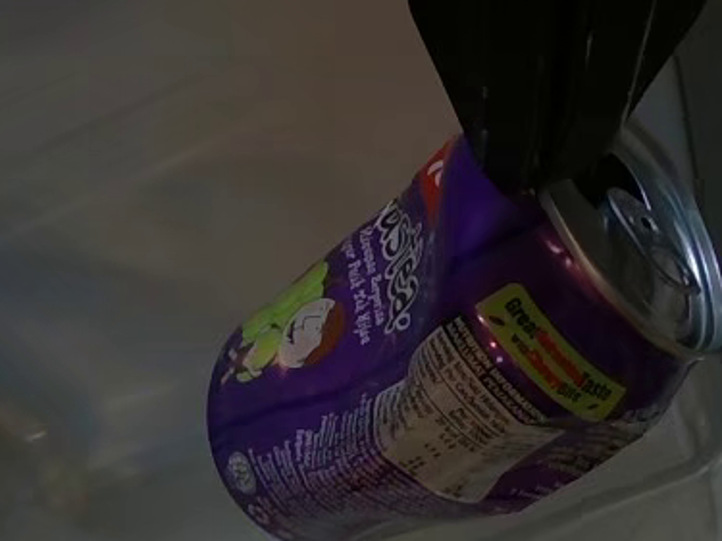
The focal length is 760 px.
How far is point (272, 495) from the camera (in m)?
0.155
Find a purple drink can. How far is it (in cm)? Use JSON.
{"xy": [486, 339], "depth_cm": 10.6}
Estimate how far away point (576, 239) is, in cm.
9.9
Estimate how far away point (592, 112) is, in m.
0.081
